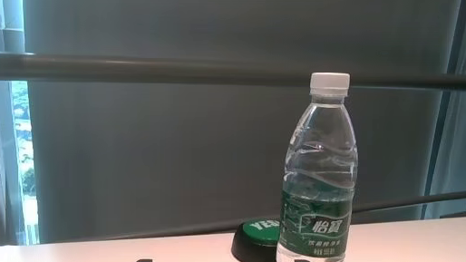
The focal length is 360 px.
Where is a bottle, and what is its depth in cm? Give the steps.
Position in the image: (321, 162)
Edges: (283, 190), (352, 197)
Apparent size = sqrt((352 - 283)^2 + (197 - 190)^2) = 69 px
Real size ≈ 5.7 cm
Depth = focal length * real size / apparent size = 360 * 5.7 / 69 = 29.7 cm
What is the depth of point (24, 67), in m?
0.573
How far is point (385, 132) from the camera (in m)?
1.234
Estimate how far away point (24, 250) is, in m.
0.443
